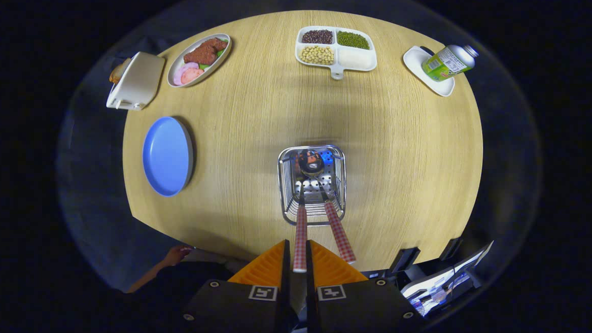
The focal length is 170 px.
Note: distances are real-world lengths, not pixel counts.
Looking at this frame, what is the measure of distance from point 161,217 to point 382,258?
63.2 centimetres

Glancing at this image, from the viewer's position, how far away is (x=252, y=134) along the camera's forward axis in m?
0.296

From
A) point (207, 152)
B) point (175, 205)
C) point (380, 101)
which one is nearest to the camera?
point (380, 101)

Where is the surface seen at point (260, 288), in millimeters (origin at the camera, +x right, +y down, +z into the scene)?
(-18, 70, 60)

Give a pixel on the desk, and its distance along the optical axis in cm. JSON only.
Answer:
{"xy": [400, 154], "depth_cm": 26.1}

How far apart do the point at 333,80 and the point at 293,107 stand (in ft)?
0.308

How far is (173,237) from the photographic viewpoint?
0.375m

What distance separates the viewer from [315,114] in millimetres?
275

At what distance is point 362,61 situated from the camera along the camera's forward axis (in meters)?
0.232

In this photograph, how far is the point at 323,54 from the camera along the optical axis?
0.788 feet

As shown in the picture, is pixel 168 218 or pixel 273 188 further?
pixel 168 218

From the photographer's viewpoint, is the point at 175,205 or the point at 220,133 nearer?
the point at 220,133

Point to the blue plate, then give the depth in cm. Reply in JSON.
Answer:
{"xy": [167, 156], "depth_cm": 32.2}

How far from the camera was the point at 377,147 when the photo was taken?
267 mm

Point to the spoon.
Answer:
(301,230)

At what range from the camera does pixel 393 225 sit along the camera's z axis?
0.278m

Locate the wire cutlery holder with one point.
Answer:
[311, 184]

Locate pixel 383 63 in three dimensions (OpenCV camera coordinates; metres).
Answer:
(0.172, -0.239, 0.234)

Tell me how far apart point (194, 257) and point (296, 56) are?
0.556 metres

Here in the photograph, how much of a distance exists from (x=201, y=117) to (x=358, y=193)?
1.211 feet

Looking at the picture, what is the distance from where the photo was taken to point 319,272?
0.273 ft

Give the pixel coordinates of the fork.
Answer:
[339,234]
